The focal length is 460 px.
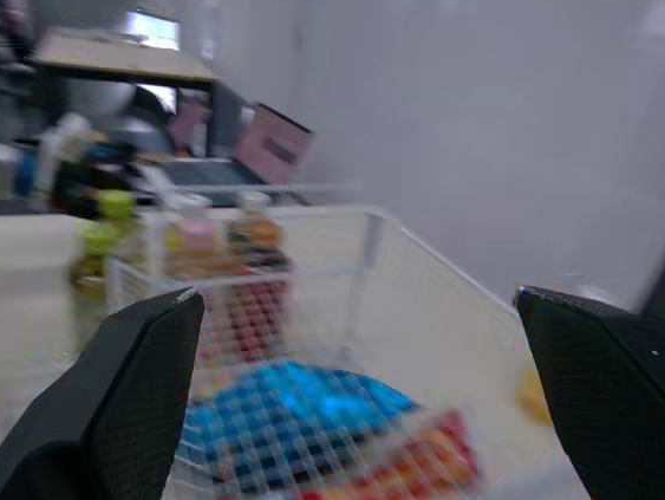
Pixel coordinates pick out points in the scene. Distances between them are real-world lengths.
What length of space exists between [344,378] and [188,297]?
274 mm

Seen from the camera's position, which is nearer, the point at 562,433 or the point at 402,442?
the point at 562,433

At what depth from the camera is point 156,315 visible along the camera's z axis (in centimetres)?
7.7

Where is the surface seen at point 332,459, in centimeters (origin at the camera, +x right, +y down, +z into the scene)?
(0.0, 14.2, 31.0)

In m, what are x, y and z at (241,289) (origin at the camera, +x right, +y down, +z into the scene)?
(-0.086, 0.037, 0.434)

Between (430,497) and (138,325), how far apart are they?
28.0 cm

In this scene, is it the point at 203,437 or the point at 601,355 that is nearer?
the point at 601,355

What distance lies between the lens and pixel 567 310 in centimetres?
8.4

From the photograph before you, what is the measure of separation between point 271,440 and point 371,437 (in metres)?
0.071

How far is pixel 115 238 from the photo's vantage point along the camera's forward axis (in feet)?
1.287

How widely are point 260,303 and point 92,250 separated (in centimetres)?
15.6

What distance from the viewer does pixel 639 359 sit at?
6.8 cm

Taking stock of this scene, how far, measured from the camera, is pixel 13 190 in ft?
1.640

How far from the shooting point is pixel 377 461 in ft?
1.009

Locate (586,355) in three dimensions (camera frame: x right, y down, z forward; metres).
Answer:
(0.043, 0.018, 0.079)

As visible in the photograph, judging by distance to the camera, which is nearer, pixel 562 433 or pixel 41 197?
pixel 562 433

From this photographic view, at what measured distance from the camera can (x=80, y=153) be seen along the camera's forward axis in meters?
0.517

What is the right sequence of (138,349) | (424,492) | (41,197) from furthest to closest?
(41,197), (424,492), (138,349)

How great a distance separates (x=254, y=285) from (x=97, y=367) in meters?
0.374

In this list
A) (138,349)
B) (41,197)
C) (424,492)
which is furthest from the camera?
(41,197)

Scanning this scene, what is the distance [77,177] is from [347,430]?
0.413m

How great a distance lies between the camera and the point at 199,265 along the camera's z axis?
419mm

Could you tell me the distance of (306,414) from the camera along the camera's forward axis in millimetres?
316
